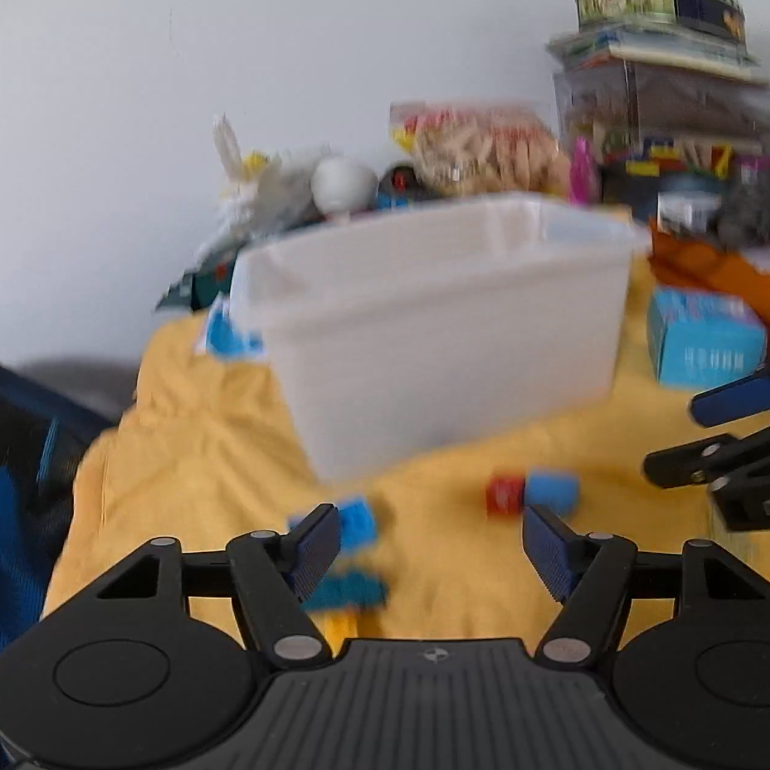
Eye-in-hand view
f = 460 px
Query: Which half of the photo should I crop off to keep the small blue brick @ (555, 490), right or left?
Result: left
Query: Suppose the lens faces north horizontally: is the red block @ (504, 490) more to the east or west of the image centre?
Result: east
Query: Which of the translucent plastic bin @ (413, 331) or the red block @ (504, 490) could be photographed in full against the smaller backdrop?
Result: the red block
